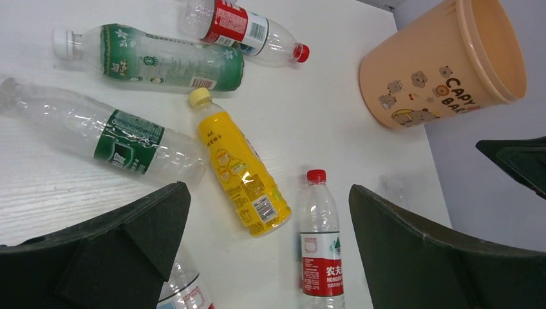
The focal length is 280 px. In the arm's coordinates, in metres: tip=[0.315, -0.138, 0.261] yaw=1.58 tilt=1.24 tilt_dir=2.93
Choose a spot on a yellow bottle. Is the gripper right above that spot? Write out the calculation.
Yellow bottle: pixel (264, 212)
Going straight down, the gripper lands at: (163, 217)
Error right in the picture ≈ 0.110 m
Error up in the picture ≈ 0.009 m
Picture right, in the arm's axes = (cos(yaw), sin(yaw)) = (cos(1.58), sin(1.58)) = (-0.009, 1.000)
Picture up, in the arm's axes = (-sin(yaw), cos(yaw)) = (-1.000, -0.009)
Move = error right * picture right + error up * picture up = 0.110 * (-0.009, 1.000) + 0.009 * (-1.000, -0.009) = (-0.010, 0.110) m
New position = tip + move = (0.315, -0.138) + (-0.010, 0.110) = (0.305, -0.028) m
Distance to move = sqrt((-0.010)^2 + 0.110^2) = 0.110 m
Lined up (within 0.02 m)? 0.110 >= 0.02, so no
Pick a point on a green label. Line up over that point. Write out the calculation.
Green label: pixel (131, 135)
Going straight down, the gripper lands at: (163, 217)
Error right in the picture ≈ -0.056 m
Error up in the picture ≈ 0.079 m
Picture right, in the arm's axes = (cos(yaw), sin(yaw)) = (cos(1.58), sin(1.58)) = (-0.009, 1.000)
Picture up, in the arm's axes = (-sin(yaw), cos(yaw)) = (-1.000, -0.009)
Move = error right * picture right + error up * picture up = -0.056 * (-0.009, 1.000) + 0.079 * (-1.000, -0.009) = (-0.078, -0.057) m
New position = tip + move = (0.315, -0.138) + (-0.078, -0.057) = (0.237, -0.195) m
Distance to move = sqrt((-0.078)^2 + (-0.057)^2) = 0.097 m
Lined up before the move (within 0.02 m)? 0.097 >= 0.02, so no
